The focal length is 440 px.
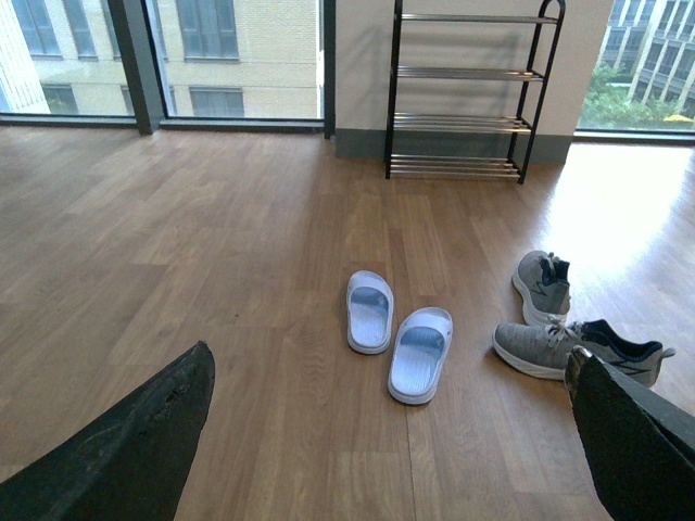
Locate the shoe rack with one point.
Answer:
(466,91)

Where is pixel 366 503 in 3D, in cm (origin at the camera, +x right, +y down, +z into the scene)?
(2.5, 31.8, 57.4)

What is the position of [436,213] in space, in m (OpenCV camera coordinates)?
(0.275, -0.161, 1.351)

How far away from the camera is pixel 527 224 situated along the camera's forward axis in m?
1.282

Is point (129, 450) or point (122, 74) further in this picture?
point (122, 74)

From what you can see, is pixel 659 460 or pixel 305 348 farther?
pixel 305 348

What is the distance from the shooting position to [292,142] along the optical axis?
6.588 ft

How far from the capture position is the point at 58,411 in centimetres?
69.7

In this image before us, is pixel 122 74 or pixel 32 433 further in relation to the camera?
pixel 122 74

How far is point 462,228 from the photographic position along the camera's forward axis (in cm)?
126.2

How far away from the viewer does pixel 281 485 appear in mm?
595

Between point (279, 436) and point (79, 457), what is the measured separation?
640 mm

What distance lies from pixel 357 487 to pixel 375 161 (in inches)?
55.18

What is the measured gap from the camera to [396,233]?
122.8 centimetres

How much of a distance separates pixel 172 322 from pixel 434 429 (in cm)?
55.6

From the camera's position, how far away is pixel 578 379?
9.4 cm

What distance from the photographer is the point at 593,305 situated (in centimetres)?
94.0

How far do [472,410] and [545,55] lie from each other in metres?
1.446
